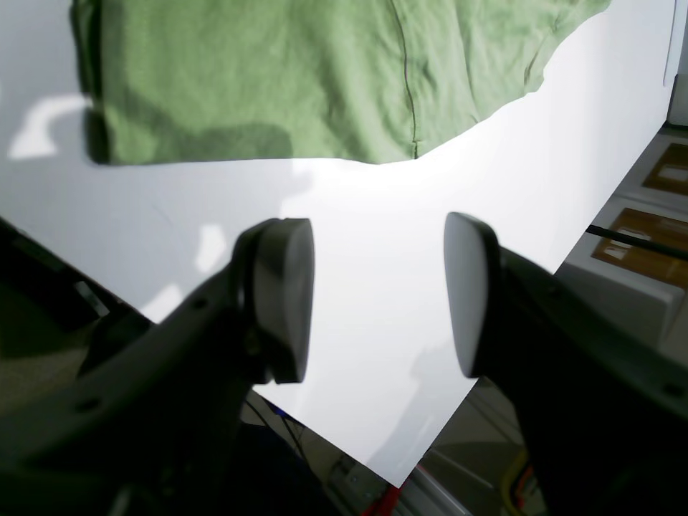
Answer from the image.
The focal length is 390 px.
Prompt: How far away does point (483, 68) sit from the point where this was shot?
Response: 30.0cm

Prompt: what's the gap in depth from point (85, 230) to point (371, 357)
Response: 19.7cm

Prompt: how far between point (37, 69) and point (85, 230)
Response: 6.5cm

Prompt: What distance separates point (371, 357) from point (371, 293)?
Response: 8.1cm

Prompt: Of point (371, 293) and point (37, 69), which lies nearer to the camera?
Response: point (37, 69)

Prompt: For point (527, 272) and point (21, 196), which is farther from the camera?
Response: point (21, 196)

